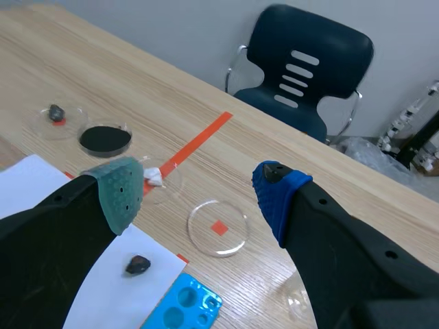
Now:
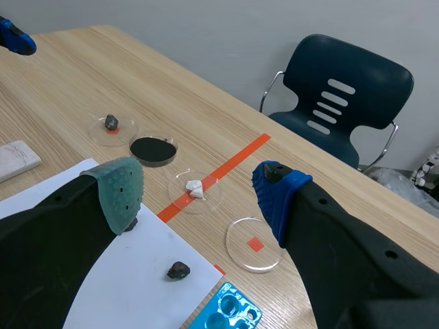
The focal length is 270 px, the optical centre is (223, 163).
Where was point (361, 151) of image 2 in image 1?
[328, 122]
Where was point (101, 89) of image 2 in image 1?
[44, 77]
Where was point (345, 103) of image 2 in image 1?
[310, 75]
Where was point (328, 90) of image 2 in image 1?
[293, 62]
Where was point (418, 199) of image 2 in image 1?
[384, 164]
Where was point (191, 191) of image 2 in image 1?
[148, 180]
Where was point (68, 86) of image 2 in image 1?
[3, 75]
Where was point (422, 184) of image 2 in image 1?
[388, 149]
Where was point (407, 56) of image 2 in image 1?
[368, 23]
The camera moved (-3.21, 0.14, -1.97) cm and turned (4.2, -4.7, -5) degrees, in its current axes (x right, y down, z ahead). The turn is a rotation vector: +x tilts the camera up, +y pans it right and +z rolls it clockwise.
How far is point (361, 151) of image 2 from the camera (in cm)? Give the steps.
Match in image 1: (328, 122)
Lens distortion: small
Corrected for the turn = (328, 122) rotated by (-4.2, 4.7, 5) degrees = (356, 151)
Parallax in x = 356 - 361 = -5 px, too small to triangulate
Estimated depth ≈ 164.1 cm
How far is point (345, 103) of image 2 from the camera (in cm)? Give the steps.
Match in image 1: (310, 75)
Lens distortion: small
Corrected for the turn = (310, 75) rotated by (-4.2, 4.7, 5) degrees = (340, 103)
Parallax in x = 340 - 345 = -5 px, too small to triangulate
Estimated depth ≈ 109.4 cm
